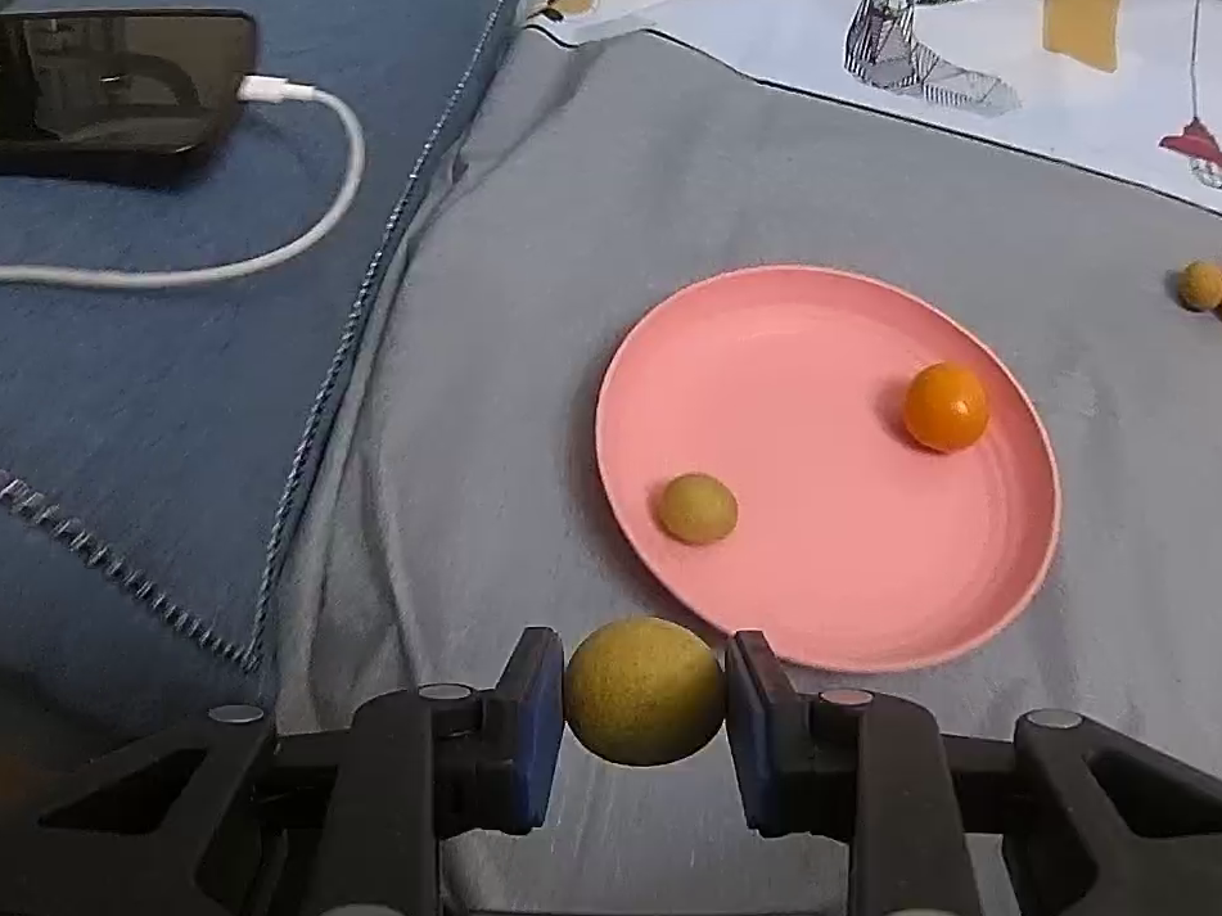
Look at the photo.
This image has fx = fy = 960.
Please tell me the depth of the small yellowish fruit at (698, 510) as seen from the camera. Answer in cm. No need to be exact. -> Approx. 36 centimeters
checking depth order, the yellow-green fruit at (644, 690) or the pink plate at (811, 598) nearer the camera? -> The yellow-green fruit
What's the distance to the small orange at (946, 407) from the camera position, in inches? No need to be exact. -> Approx. 16 inches
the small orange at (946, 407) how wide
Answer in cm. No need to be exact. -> Approx. 4 centimeters
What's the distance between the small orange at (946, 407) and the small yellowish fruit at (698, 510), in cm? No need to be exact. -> Approx. 12 centimeters
